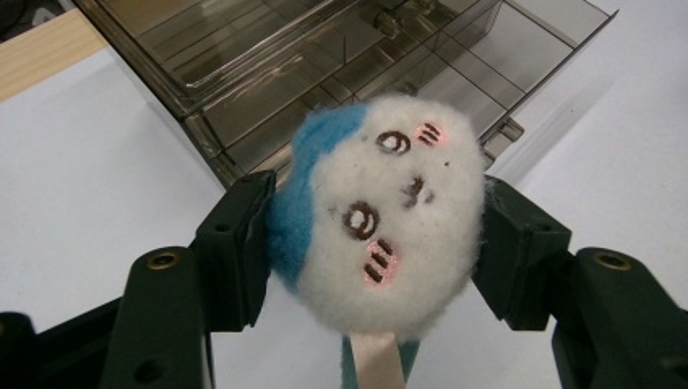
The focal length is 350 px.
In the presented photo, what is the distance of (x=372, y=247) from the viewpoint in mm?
68

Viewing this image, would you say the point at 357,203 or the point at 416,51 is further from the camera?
the point at 416,51

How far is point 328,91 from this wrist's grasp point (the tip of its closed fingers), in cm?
8.7

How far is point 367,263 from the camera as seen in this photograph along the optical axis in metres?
0.067

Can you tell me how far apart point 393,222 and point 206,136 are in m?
0.098

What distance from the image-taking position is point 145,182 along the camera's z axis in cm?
22.9

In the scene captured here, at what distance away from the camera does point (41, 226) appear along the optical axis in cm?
21.7

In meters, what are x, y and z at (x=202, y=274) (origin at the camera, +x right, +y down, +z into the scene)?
(-0.029, 0.016, 0.071)

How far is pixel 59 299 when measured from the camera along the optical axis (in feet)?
0.650

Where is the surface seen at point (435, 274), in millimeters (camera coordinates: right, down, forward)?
(18, 16, 69)

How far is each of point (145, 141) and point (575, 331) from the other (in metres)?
0.261

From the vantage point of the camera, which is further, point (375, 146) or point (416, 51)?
point (416, 51)

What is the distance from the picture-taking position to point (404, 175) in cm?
7.0

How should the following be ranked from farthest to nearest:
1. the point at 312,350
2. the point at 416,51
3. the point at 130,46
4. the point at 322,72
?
1. the point at 416,51
2. the point at 312,350
3. the point at 322,72
4. the point at 130,46

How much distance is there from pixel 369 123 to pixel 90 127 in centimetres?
25.6

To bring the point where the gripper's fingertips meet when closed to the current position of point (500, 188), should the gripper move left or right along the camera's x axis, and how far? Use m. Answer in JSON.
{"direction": "right", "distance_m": 0.029}

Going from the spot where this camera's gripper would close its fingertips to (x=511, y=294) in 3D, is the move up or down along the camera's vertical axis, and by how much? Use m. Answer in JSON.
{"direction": "down", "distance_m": 0.019}

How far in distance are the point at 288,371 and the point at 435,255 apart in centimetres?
14.5

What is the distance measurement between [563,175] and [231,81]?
0.209 meters

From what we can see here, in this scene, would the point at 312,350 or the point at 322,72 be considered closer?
the point at 322,72

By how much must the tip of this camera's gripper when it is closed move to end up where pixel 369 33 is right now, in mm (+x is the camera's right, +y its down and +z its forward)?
(2, -79, 55)

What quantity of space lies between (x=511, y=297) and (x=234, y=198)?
2.61 inches

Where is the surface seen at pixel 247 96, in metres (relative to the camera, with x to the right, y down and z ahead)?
(-0.039, -0.039, 0.140)

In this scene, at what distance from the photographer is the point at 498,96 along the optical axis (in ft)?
0.833

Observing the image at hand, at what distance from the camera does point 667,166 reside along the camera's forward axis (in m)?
0.228

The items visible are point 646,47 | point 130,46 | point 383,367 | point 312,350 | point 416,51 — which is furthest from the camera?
point 646,47

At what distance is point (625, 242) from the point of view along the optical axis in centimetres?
20.7
